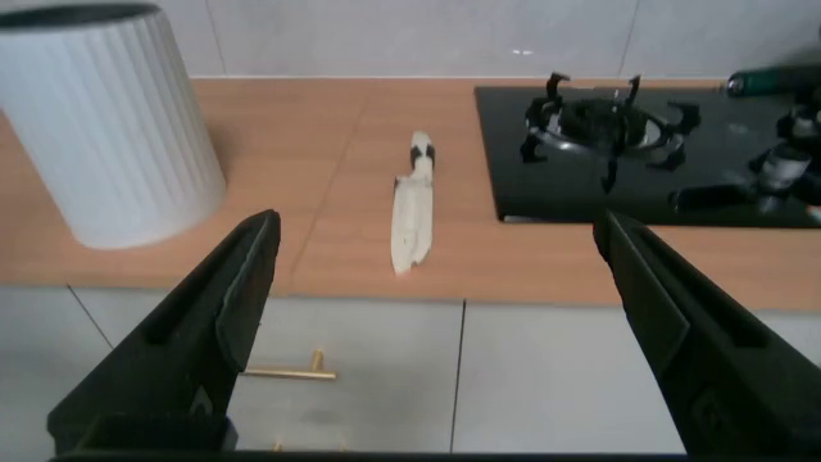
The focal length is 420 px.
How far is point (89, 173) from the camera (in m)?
0.364
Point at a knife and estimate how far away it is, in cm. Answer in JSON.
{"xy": [413, 216], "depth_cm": 39.6}
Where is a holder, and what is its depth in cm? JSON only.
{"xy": [109, 122], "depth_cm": 35.7}
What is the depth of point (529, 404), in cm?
55.6
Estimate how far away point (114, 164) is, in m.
0.372
